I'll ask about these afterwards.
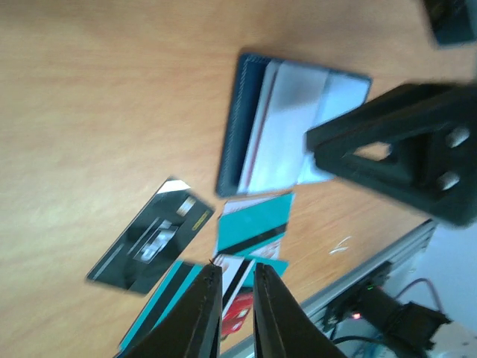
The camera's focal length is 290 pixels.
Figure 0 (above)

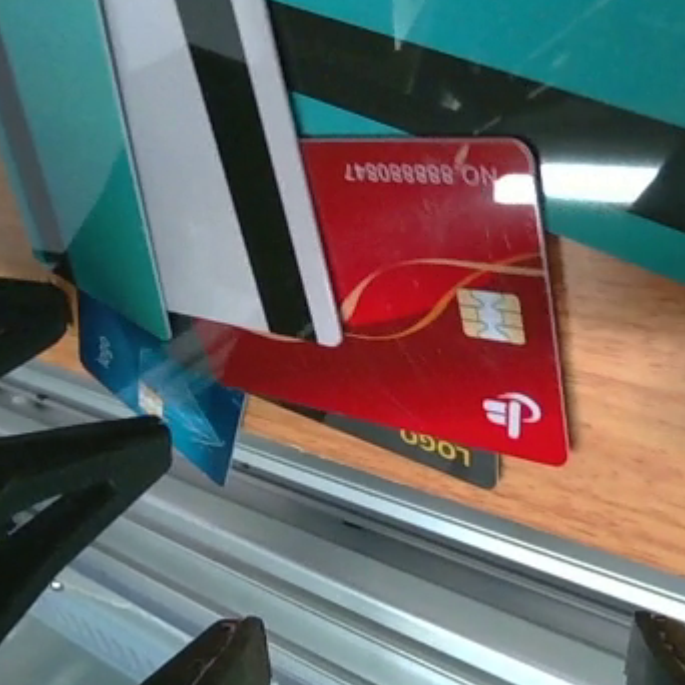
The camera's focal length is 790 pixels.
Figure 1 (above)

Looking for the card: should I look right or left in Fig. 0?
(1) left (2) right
1
